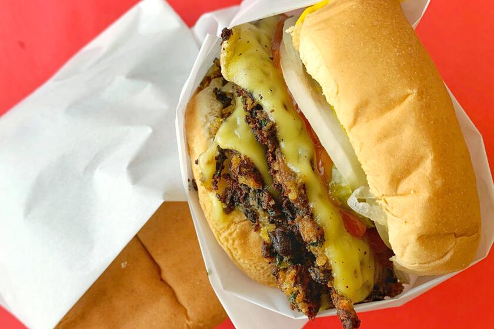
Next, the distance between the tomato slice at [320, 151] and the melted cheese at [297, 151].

0.4 inches.

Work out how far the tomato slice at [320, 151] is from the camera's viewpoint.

9.2 inches.

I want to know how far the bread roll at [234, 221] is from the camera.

9.4 inches.

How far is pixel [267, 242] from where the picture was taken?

9.3 inches.

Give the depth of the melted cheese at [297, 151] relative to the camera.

8.9 inches.

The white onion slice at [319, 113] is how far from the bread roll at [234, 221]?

2.0 inches.

